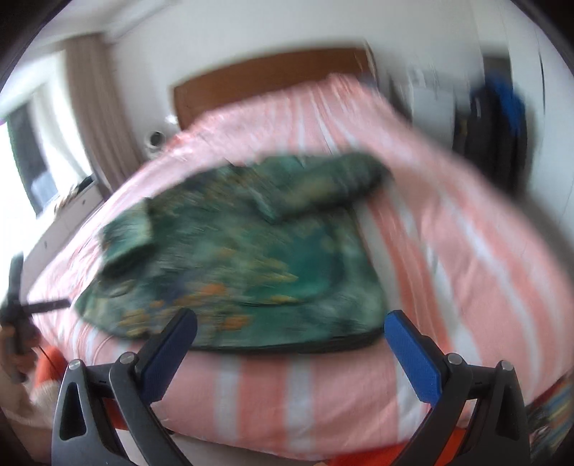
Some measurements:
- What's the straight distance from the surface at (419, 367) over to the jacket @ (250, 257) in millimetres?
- Close to 262mm.
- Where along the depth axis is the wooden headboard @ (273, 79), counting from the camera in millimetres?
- Estimated at 1630mm.
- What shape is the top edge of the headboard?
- Its top edge is gently curved, like a shallow arch.
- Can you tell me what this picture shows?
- A dark green long-sleeved garment is laid out on a bed with pink and white striped bedding in a bedroom, with two black gripper fingers in the foreground.
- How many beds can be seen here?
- There is one bed.
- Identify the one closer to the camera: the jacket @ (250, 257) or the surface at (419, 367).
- The surface at (419, 367) is nearer.
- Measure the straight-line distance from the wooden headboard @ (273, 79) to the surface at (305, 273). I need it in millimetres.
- It's about 2096mm.
